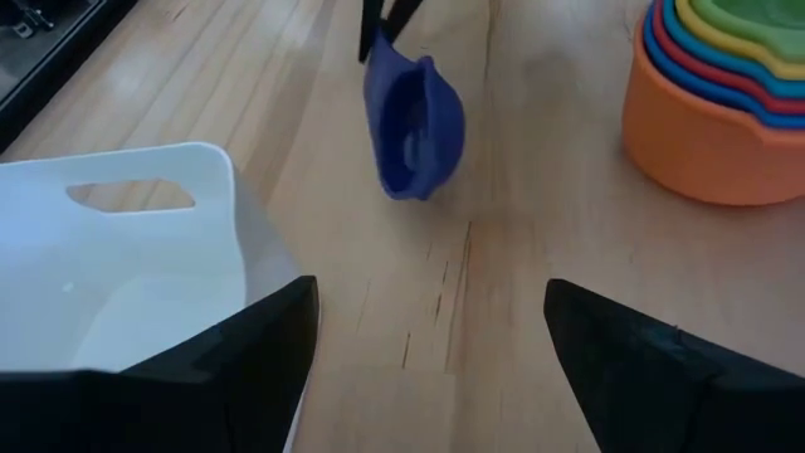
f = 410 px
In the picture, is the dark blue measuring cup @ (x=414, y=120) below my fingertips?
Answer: no
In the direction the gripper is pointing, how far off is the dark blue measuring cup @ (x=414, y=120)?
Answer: 7.1 cm
